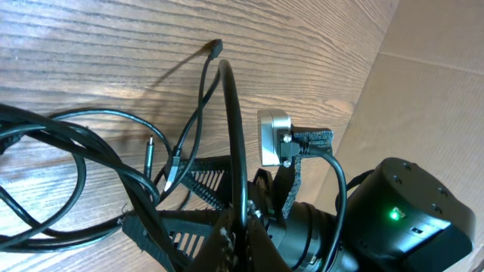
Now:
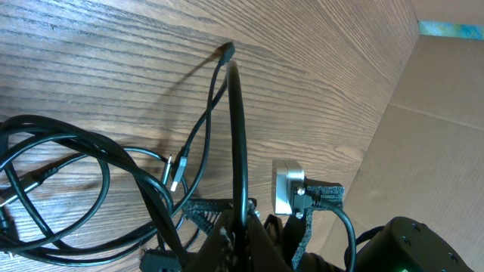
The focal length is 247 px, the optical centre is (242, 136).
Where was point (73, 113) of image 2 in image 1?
[24, 71]
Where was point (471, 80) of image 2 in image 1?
[464, 19]
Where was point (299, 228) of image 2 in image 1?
[288, 177]
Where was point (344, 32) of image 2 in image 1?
out of view
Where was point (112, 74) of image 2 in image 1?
[64, 23]
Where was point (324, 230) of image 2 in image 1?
[316, 183]
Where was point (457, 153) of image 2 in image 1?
[445, 97]
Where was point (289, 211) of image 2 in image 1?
[276, 162]
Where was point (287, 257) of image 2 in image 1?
[277, 207]
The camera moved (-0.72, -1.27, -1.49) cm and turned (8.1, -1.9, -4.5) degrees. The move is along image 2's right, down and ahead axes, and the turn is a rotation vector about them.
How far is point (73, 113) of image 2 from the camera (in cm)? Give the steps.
Same point in image 1: (24, 71)
Lens distortion: small
Corrected for the turn = (24, 71) rotated by (-8.1, 1.9, 4.5) degrees = (48, 93)
Parallax in x = 48 − 73 = -25 px
Pixels from centre = 48 − 242 = -194 px
Depth = (focal length × move right − pixels from centre × move ahead) ÷ parallax = (247 × (-0.72) − (-194) × (-1.49)) ÷ (-25) = (-177.84 − 289.06) ÷ (-25) = -466.9 ÷ (-25) = 18.7 cm
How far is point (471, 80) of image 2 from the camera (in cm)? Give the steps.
Same point in image 1: (464, 19)
Lens distortion: small
Corrected for the turn = (464, 19) rotated by (-8.1, 1.9, 4.5) degrees = (475, 74)
Parallax in y = 74 − 80 = -6 px, too small to triangulate
Depth ≈ 62.1 cm
